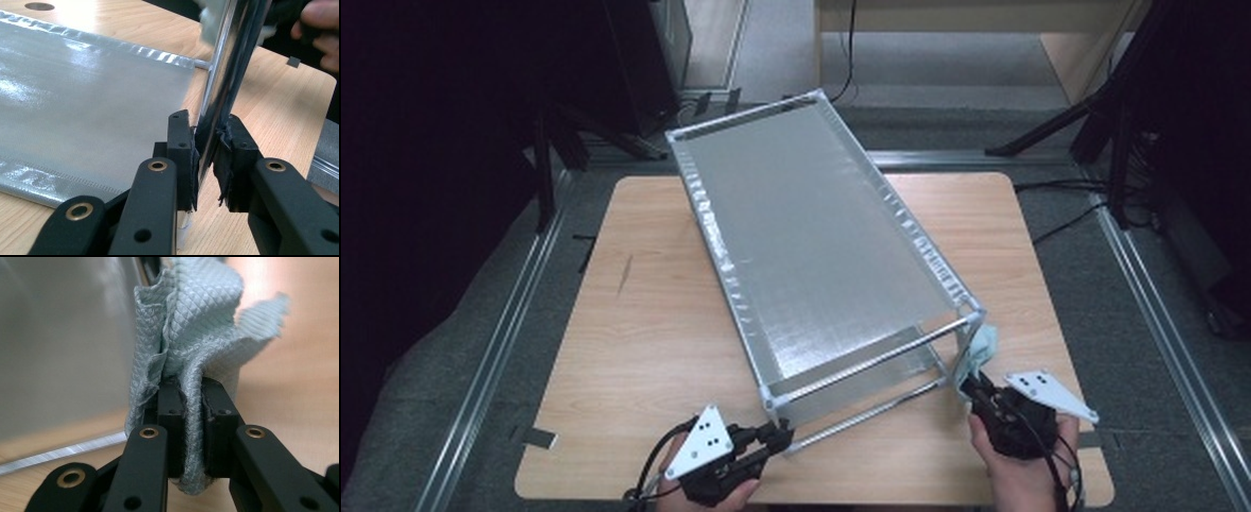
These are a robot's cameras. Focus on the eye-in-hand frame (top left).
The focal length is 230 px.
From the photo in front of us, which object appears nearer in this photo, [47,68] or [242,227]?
[242,227]

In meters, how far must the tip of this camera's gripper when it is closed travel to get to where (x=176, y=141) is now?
0.032

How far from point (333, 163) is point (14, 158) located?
1518 mm

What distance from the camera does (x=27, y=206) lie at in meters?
0.152

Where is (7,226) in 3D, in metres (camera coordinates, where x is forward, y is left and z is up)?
(0.142, 0.097, -0.060)

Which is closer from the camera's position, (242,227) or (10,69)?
(242,227)

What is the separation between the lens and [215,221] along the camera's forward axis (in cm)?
16.2

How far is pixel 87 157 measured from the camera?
0.618 feet

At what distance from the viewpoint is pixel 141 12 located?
1.691 ft

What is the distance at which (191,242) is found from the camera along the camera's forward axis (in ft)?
0.487

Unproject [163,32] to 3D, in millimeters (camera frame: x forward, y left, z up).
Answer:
(439, 11, 181)

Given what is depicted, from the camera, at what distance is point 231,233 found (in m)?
0.157

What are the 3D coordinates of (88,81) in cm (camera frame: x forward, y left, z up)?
(27.2, 9.4, 5.4)

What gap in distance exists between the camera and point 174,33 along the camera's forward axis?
44.2 centimetres

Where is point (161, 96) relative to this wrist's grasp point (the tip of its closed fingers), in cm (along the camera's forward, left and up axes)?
(15.9, 2.3, 4.4)

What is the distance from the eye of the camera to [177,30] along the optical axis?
0.459m

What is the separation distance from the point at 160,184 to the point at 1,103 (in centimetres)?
22.4

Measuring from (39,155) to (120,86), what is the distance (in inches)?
4.80

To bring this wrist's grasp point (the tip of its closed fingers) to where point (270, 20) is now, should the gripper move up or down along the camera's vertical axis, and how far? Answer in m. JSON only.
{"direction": "up", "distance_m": 0.130}

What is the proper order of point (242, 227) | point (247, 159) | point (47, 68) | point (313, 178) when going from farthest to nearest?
point (313, 178), point (47, 68), point (242, 227), point (247, 159)

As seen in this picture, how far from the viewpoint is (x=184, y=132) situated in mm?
91

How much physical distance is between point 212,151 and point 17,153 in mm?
161

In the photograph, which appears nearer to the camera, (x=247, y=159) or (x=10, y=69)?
(x=247, y=159)

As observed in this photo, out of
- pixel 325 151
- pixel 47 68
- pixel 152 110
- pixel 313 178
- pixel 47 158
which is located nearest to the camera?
pixel 47 158

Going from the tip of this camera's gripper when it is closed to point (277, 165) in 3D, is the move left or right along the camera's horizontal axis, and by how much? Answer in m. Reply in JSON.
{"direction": "right", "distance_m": 0.021}

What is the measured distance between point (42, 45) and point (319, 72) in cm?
46.3

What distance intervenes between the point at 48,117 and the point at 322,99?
0.363 metres
